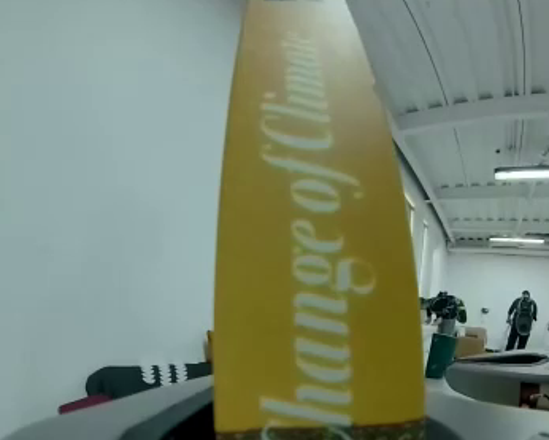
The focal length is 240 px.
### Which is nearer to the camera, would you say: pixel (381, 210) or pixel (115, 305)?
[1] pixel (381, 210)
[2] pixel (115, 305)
1

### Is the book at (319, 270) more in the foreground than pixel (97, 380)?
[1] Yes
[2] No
1

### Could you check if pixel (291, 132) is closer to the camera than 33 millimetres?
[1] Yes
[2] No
2

